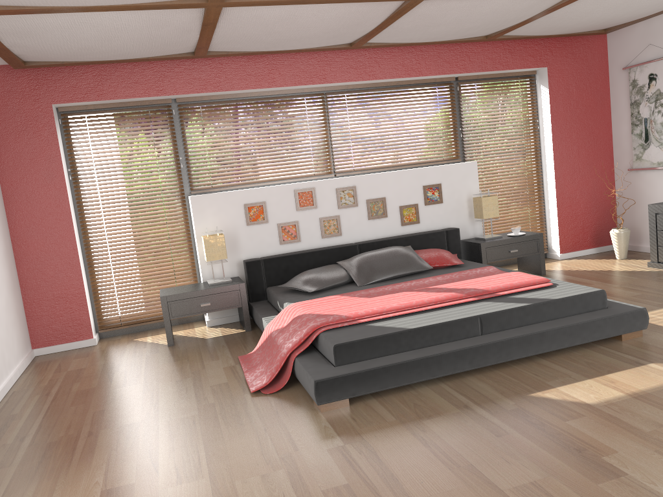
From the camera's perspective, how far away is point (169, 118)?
5.27 m

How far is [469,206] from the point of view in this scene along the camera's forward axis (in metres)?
5.92

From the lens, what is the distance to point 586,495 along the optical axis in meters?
2.06

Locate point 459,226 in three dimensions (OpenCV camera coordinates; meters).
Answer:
(1.32, -0.22, 5.91)

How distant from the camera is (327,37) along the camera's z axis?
4.60m

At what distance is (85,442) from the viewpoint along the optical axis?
9.98 feet

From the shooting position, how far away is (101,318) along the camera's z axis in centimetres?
527

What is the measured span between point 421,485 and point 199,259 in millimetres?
3451

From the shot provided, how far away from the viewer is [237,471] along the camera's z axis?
2.54 meters

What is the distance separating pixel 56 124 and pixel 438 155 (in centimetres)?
367

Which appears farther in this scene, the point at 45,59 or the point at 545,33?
the point at 545,33

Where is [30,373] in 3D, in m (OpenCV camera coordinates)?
(-2.33, 0.97, 4.44)

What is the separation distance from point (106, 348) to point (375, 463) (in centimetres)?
324

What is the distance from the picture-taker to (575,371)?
3199 mm

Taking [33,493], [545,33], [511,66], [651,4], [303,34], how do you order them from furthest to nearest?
1. [511,66]
2. [545,33]
3. [651,4]
4. [303,34]
5. [33,493]

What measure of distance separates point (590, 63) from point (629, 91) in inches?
20.8

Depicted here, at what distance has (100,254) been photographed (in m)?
5.22

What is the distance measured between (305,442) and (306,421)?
0.24 m

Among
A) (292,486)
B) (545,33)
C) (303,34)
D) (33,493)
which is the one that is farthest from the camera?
(545,33)

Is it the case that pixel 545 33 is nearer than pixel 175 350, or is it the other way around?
pixel 175 350

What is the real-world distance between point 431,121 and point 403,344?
3.43m

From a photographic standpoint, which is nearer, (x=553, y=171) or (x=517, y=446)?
(x=517, y=446)

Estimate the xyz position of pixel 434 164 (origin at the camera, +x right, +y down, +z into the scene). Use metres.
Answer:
(1.10, -0.89, 6.10)
